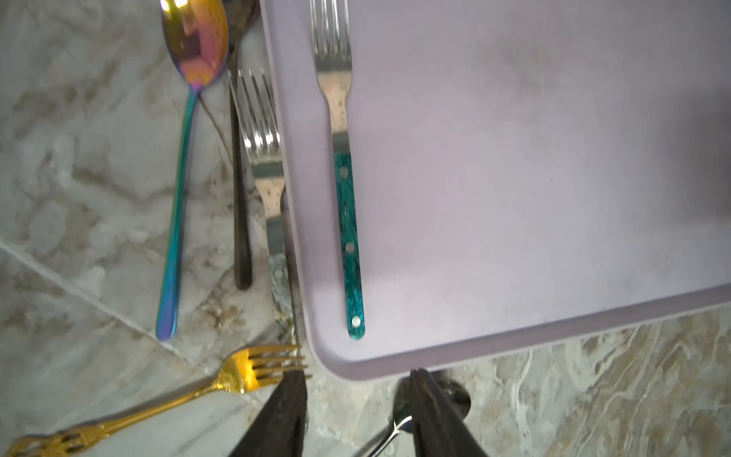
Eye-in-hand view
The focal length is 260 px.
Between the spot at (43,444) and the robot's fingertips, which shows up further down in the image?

In the image, the spot at (43,444) appears further down.

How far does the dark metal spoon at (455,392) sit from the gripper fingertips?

I'd put it at 12.4 centimetres.

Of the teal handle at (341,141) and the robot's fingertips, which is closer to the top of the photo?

The teal handle at (341,141) is nearer the top of the photo than the robot's fingertips.

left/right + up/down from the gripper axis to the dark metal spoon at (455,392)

The sideways and vertical offset from the gripper's axis to the dark metal spoon at (455,392) is 6.8 centimetres to the right and 8.8 centimetres down.

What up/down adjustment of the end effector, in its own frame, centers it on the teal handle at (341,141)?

The gripper's vertical error to the teal handle at (341,141), expressed in its own frame, is 6.4 centimetres up.

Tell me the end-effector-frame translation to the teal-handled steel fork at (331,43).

It needs 2.0 centimetres to the left, 11.9 centimetres up and 14.7 centimetres forward.

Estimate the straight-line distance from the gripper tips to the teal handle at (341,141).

About 13.5 centimetres from the teal handle at (341,141).

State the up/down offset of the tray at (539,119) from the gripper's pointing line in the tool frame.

Target offset 7.5 centimetres up.

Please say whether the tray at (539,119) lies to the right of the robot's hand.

yes

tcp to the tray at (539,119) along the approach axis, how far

Around 14.4 centimetres to go.

